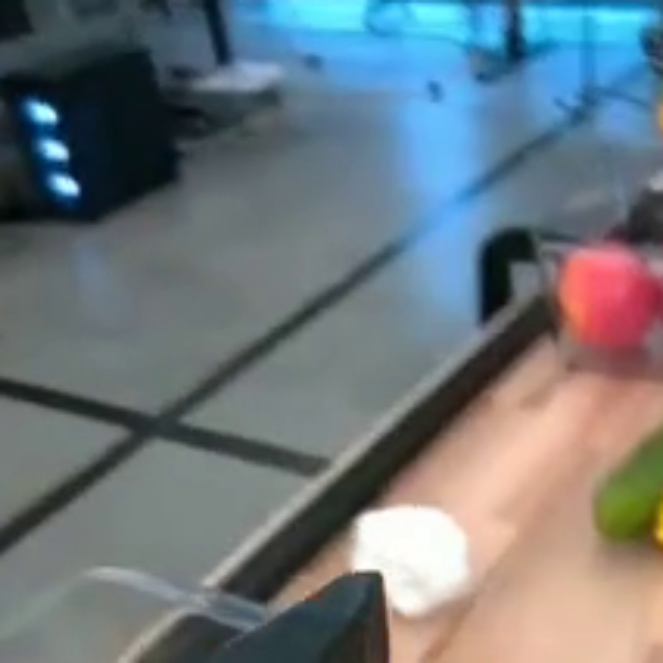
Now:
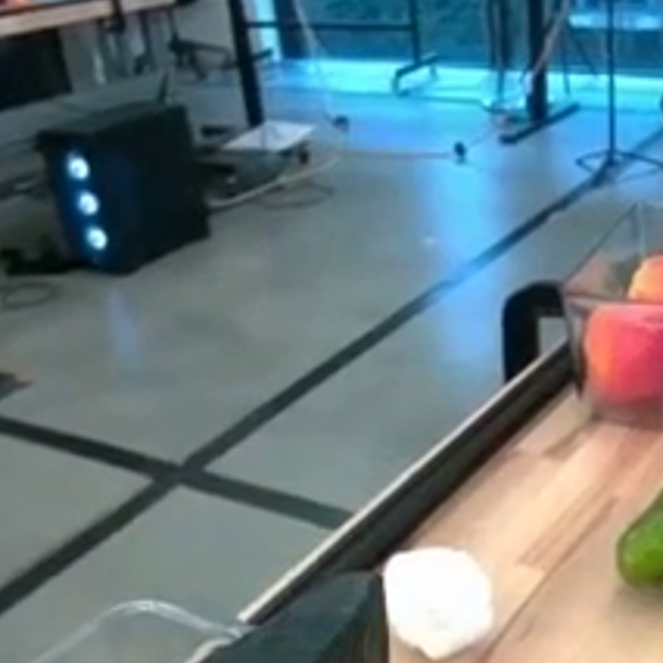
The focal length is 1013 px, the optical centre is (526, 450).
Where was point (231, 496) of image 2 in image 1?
[210, 447]
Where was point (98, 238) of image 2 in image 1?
[64, 185]
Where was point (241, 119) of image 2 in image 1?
[208, 59]
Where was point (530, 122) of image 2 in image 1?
[506, 60]
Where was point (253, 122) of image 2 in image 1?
[221, 62]
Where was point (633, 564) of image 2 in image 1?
[610, 518]
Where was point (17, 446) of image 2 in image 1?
out of view
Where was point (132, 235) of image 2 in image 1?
[99, 181]
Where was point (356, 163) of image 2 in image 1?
[328, 103]
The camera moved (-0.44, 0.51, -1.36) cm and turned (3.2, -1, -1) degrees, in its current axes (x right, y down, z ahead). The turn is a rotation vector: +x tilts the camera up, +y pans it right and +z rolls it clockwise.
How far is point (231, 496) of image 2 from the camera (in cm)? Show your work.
In image 1: (210, 447)
Lens distortion: small
With the camera's turn undone = (210, 447) rotated by (-3.2, 1, 1) degrees = (229, 498)
Shift in x = 229 - 231 = -2 px, too small to triangulate
Depth by eye: about 223.9 cm
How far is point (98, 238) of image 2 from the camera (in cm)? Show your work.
In image 1: (64, 185)
Lens distortion: small
With the camera's turn undone = (64, 185) rotated by (-3.2, 1, 1) degrees = (95, 239)
Shift in x = 95 - 98 = -3 px, too small to triangulate
Depth by eye: about 345.3 cm
